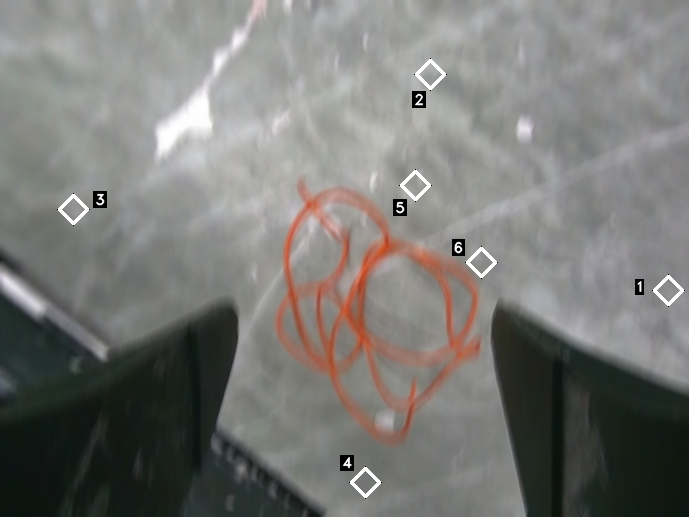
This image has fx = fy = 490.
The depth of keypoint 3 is 10.0 in.
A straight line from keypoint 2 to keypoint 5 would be 1.8 in long.
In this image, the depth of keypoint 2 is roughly 7.9 in.
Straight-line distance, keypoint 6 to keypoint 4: 5.6 in.
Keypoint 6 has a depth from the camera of 8.6 in.
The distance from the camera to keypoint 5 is 8.5 in.
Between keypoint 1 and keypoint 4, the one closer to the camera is keypoint 1.
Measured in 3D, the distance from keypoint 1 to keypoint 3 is 11.3 in.
